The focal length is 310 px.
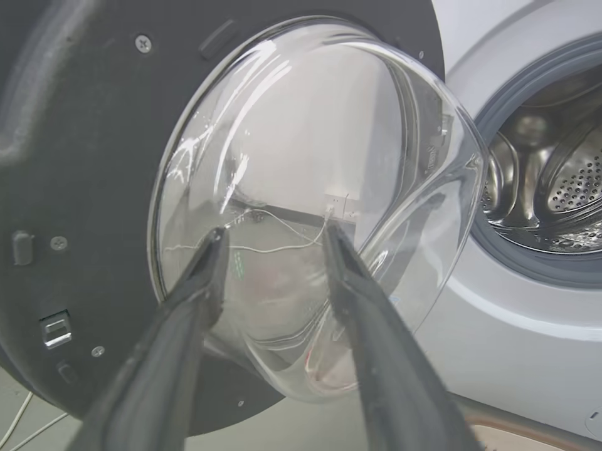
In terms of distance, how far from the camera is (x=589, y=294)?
46.6 centimetres

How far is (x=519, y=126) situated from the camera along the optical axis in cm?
72.5

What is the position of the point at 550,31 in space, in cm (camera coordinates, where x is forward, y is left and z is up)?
(36.3, -30.1, 23.3)

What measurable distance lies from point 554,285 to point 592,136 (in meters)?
0.43

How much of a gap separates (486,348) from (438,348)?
8.0 cm

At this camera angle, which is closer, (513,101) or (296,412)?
(513,101)

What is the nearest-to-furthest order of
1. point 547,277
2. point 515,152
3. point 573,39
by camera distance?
1. point 573,39
2. point 547,277
3. point 515,152

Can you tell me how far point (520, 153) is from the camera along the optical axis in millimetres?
751

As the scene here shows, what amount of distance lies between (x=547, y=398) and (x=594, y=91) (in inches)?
24.58

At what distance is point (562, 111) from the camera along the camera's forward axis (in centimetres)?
68.6

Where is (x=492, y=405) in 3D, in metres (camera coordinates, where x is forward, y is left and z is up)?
(0.607, -0.368, -0.348)

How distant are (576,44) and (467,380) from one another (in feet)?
1.85

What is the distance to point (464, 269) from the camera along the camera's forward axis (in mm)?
528

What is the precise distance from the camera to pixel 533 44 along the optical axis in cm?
37.6

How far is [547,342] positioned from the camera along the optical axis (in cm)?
50.7

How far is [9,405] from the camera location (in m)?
0.61

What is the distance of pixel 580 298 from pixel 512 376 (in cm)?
18.7

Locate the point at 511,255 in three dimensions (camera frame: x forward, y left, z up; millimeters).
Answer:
(494, -327, -46)

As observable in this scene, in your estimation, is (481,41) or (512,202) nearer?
(481,41)

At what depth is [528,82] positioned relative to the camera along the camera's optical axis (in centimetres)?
39.3

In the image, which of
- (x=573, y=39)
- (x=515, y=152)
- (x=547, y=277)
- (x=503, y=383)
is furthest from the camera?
(x=515, y=152)

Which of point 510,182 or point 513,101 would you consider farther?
point 510,182

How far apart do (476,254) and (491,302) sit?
9.2 cm
